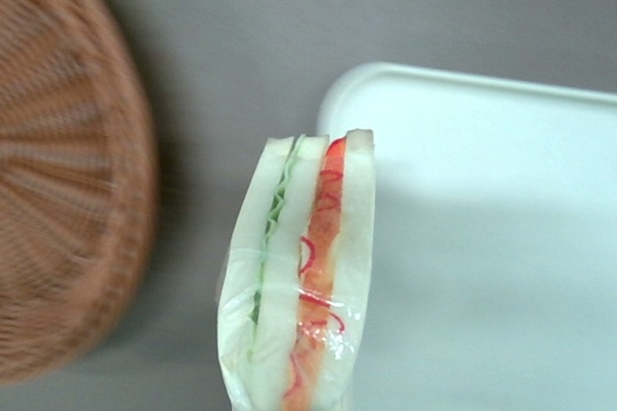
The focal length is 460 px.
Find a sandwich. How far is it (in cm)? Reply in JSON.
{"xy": [296, 299], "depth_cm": 13.2}
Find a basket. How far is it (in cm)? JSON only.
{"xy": [24, 180], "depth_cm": 28.3}
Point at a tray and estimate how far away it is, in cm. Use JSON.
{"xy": [515, 264], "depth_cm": 28.7}
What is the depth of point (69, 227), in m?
0.29
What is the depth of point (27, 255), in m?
0.30
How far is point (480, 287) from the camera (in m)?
0.29
